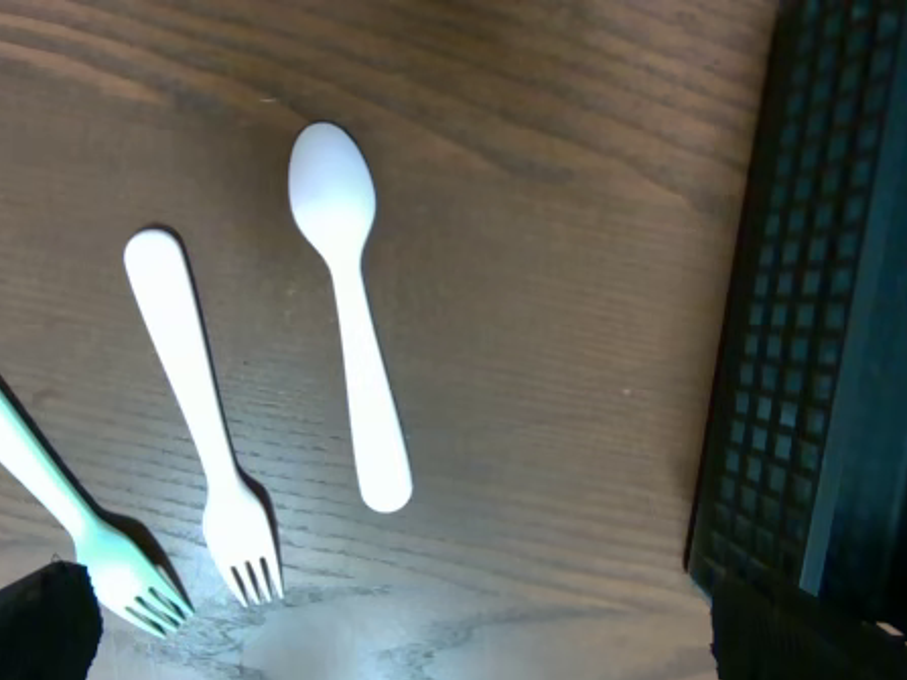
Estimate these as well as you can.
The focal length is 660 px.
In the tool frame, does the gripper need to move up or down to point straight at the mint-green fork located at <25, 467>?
down
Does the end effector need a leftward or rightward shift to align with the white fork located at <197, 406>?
left
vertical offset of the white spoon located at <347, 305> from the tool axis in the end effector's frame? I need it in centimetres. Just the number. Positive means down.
2.5
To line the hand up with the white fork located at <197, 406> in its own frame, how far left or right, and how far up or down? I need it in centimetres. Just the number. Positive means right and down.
-8.0, 6.1
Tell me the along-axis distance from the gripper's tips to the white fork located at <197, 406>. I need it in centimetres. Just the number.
16.4
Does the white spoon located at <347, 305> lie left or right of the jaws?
left
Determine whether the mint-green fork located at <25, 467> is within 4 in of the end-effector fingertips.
no
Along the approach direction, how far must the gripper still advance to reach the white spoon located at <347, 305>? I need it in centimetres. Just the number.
18.5
